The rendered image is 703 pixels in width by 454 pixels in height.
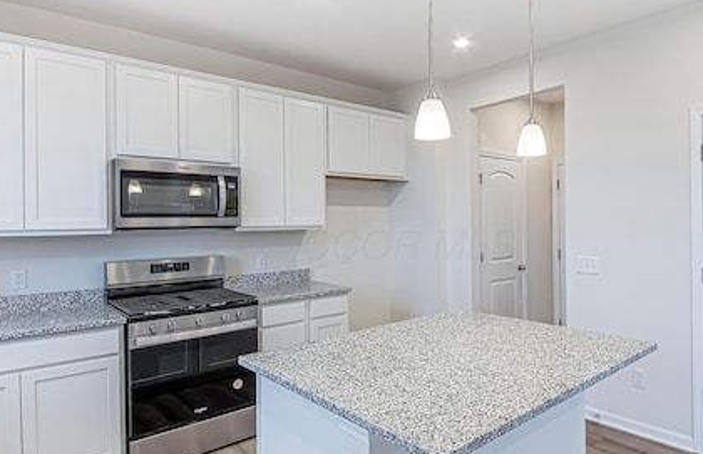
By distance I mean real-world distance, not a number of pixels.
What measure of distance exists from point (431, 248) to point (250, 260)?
1588 millimetres

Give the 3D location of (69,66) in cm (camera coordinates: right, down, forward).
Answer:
(-156, -90, 299)

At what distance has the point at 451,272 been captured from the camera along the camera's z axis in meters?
4.35

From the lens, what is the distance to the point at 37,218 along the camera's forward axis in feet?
9.51

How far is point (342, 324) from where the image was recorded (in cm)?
382

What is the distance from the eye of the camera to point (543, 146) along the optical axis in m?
2.14

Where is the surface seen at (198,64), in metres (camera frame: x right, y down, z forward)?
(-1.10, -1.19, 3.80)

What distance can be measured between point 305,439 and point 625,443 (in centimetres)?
238

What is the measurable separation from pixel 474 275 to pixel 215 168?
7.52ft

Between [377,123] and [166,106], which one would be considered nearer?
[166,106]

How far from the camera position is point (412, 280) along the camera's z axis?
461 centimetres

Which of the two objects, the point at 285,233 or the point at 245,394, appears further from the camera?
the point at 285,233

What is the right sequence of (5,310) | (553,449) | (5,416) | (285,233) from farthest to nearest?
(285,233), (5,310), (5,416), (553,449)

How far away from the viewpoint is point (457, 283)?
169 inches

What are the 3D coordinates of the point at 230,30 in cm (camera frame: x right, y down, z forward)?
(-79, -131, 347)

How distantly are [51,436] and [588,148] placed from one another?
3.64 m

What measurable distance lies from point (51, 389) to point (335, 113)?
2.67 metres

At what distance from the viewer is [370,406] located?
133cm

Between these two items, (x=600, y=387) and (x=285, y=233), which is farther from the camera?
(x=285, y=233)

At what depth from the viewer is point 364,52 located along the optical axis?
12.4 ft

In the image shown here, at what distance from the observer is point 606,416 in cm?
318

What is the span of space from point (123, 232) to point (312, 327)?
1409 millimetres

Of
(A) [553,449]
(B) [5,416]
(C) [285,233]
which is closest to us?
(A) [553,449]
